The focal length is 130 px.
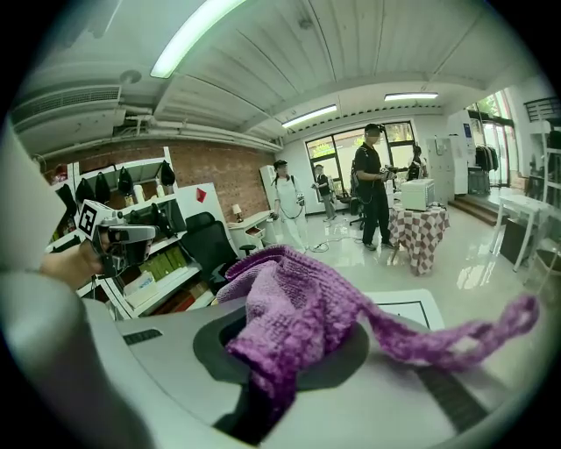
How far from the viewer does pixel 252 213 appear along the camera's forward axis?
3.563 m

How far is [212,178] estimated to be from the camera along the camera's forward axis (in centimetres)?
247.5

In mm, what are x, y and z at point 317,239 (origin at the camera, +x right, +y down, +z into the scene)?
(798, 261, 2919)

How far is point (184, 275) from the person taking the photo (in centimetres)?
132.2

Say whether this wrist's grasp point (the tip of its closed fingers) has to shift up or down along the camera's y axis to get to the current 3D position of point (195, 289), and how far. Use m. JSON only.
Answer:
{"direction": "down", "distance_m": 0.818}

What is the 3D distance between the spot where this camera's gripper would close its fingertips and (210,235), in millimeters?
1690

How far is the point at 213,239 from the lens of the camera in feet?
5.104

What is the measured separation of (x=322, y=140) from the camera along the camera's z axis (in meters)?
4.119

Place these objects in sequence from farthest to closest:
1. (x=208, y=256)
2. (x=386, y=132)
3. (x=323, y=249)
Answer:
(x=386, y=132) → (x=323, y=249) → (x=208, y=256)

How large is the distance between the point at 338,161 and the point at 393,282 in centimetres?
425.3

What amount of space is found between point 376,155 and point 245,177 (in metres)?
2.996

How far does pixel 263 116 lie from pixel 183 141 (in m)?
1.803

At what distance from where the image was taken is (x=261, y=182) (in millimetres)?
4010

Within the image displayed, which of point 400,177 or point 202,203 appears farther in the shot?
point 400,177

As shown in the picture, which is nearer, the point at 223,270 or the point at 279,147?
the point at 223,270

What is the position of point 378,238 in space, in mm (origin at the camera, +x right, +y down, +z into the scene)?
(1807, 185, 2183)

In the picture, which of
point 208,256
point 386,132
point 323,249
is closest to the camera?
point 208,256

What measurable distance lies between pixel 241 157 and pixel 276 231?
7.283ft

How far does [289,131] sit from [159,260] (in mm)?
4903

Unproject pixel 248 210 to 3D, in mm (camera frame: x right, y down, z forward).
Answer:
(-884, -454, 3400)

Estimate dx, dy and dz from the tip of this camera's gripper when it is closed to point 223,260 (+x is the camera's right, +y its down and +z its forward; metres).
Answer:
(-0.743, 0.361, 1.473)

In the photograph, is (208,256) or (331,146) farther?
(331,146)

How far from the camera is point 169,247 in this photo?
1.419 metres

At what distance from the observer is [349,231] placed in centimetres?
284.0

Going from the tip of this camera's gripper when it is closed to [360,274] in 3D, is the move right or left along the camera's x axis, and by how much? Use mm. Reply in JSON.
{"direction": "right", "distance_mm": 1030}

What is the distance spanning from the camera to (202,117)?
1.945 meters

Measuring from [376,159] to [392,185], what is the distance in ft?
8.585
